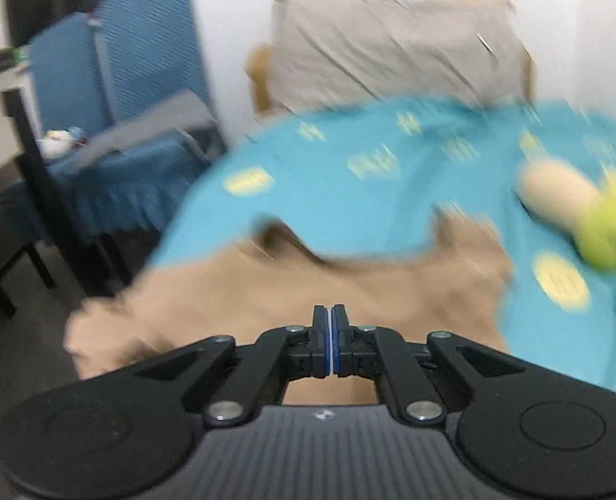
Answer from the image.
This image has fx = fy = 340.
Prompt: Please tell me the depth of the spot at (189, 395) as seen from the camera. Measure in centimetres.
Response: 6.6 cm

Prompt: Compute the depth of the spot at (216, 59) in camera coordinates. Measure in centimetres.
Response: 114.8 cm

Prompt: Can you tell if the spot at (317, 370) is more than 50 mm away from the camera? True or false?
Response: true

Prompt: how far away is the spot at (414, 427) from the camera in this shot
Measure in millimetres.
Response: 56 mm

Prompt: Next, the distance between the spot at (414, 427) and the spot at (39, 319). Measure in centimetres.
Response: 121.0 cm

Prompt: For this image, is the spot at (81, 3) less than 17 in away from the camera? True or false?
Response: false

